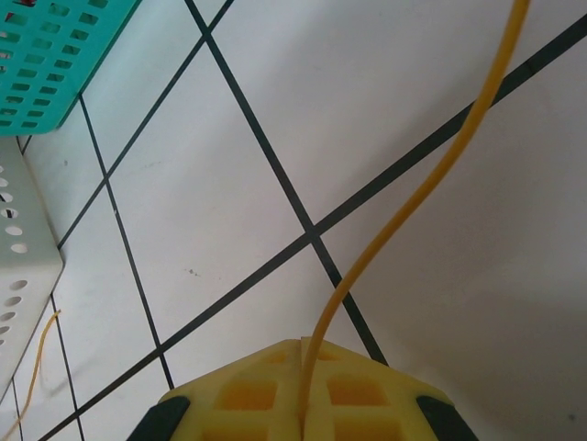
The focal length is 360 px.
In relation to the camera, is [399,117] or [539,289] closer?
[539,289]

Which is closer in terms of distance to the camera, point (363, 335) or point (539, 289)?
point (539, 289)

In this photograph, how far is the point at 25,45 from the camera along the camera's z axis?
168mm

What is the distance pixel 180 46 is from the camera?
0.164 meters

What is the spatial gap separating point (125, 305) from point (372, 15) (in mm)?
171

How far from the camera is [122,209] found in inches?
7.49

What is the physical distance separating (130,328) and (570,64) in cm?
19.7

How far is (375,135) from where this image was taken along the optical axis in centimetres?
10.6

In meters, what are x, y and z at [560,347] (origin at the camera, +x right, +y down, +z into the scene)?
(0.059, 0.027, 0.079)

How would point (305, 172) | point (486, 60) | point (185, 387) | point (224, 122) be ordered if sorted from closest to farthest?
1. point (185, 387)
2. point (486, 60)
3. point (305, 172)
4. point (224, 122)

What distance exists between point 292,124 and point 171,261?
8.4cm

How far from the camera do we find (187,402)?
6.2cm

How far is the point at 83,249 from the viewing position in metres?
0.216

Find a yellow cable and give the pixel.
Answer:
(431, 179)

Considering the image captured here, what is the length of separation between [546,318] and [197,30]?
163 mm

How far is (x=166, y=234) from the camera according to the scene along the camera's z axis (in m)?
0.166

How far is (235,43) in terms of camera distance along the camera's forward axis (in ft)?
0.467

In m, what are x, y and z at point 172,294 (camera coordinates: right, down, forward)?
(-0.054, 0.031, 0.162)
